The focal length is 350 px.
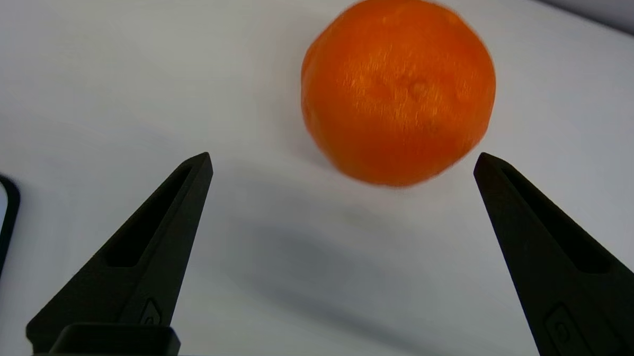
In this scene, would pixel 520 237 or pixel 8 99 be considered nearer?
pixel 520 237

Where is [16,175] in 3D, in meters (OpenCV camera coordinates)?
(-0.204, -0.002, 0.203)

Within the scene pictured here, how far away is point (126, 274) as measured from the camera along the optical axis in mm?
72

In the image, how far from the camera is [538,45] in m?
0.287

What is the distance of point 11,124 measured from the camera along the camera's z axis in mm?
202

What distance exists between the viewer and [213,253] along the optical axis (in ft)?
0.768

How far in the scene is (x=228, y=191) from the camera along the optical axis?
0.777 feet

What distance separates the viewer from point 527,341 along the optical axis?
291 mm

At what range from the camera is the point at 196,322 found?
0.749 feet

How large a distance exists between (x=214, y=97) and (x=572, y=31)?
0.296 m

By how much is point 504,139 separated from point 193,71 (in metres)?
0.243

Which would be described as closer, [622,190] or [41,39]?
[41,39]

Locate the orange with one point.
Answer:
[397,85]

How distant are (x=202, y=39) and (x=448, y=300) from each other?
27.2cm

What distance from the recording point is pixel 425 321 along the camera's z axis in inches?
10.63

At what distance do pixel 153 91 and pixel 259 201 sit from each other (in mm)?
106

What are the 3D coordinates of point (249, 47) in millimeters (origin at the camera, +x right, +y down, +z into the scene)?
(-48, -93, 239)

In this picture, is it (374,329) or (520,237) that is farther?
(374,329)
